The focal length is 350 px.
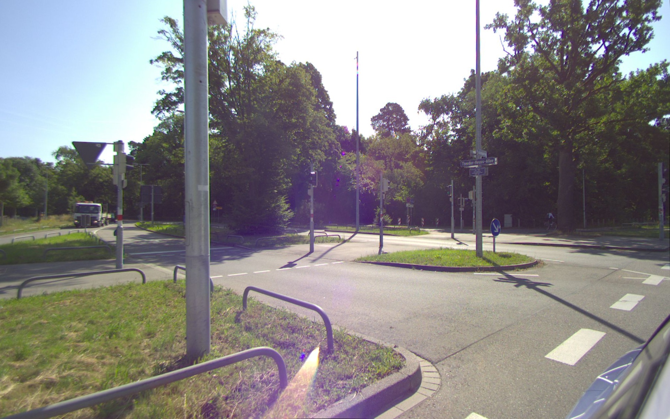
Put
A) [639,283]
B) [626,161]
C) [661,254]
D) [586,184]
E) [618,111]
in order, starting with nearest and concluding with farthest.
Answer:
1. [639,283]
2. [661,254]
3. [618,111]
4. [586,184]
5. [626,161]

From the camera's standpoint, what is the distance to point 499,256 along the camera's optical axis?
1035 cm

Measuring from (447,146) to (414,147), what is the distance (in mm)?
7516

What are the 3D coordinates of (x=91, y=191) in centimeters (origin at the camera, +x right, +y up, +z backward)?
(-4625, 268, -6699)

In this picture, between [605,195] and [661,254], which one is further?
[605,195]

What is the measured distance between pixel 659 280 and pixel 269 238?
1567 cm

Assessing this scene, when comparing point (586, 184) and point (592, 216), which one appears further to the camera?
point (592, 216)

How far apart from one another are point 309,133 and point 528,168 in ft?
78.9

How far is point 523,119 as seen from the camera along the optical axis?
76.4ft

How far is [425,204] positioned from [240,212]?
3051 centimetres

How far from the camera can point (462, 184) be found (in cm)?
4417

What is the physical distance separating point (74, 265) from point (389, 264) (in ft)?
30.6

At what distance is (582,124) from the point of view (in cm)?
2106

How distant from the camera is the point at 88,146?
9.52m

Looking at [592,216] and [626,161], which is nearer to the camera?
[592,216]

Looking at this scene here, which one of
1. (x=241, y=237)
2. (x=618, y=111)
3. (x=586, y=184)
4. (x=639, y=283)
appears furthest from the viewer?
(x=586, y=184)

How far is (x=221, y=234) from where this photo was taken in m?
22.2

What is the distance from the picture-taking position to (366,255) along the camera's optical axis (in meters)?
11.8

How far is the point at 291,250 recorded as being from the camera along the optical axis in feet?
47.0

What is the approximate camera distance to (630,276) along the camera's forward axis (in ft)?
26.0

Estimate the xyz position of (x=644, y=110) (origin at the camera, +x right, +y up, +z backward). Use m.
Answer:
(20.82, 6.05, -22.97)

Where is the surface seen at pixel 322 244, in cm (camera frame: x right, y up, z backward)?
(-40, -181, -1646)

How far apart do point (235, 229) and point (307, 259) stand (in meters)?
12.6
